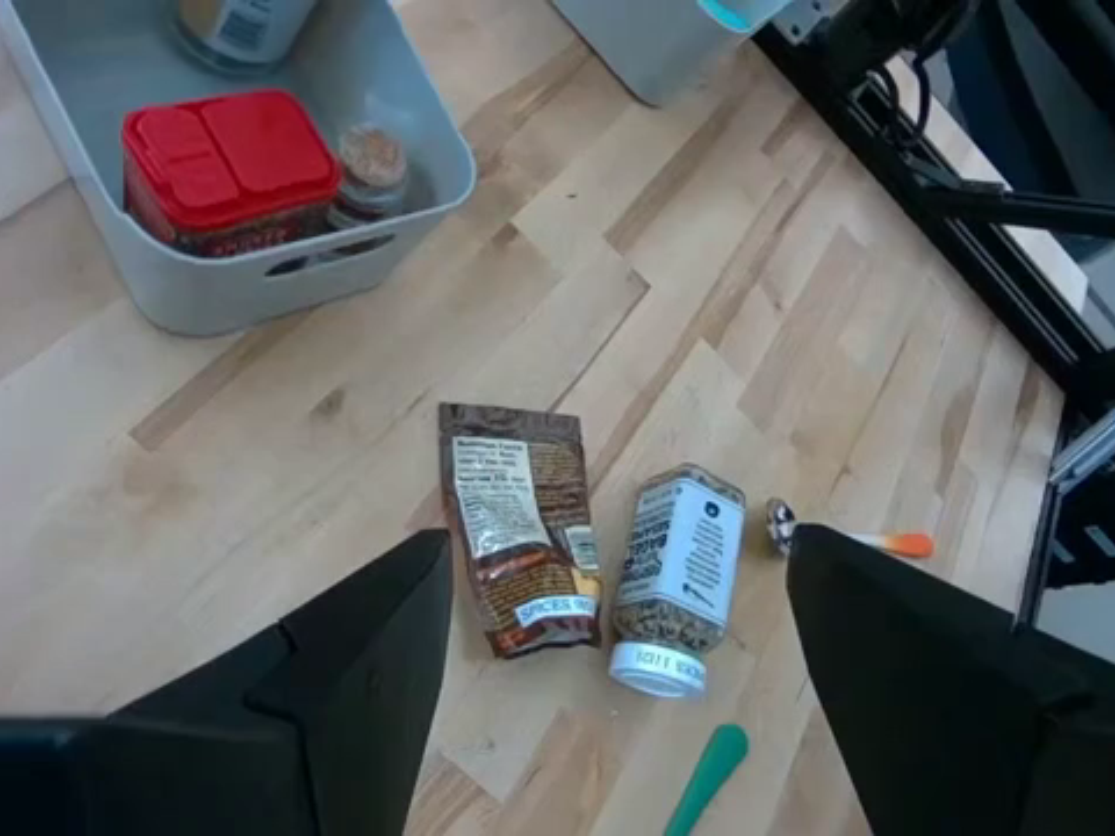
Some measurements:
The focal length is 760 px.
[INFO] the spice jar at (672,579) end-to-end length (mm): 112
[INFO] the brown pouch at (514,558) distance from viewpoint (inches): 13.3
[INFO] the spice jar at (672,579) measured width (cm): 5.5
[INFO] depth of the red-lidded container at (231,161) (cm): 26.1
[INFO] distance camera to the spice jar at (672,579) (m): 0.351
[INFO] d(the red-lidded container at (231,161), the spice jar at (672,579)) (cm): 25.1
